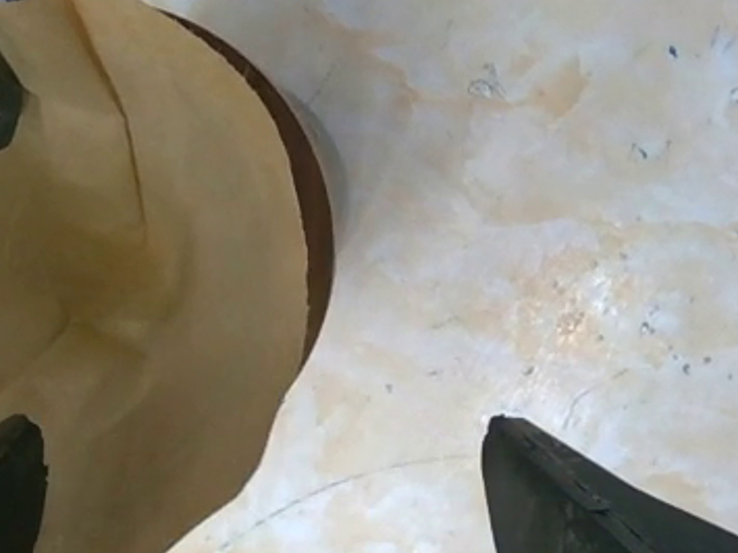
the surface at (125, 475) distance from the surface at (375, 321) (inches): 7.4
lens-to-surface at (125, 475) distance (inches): 5.8
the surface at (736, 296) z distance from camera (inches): 12.8
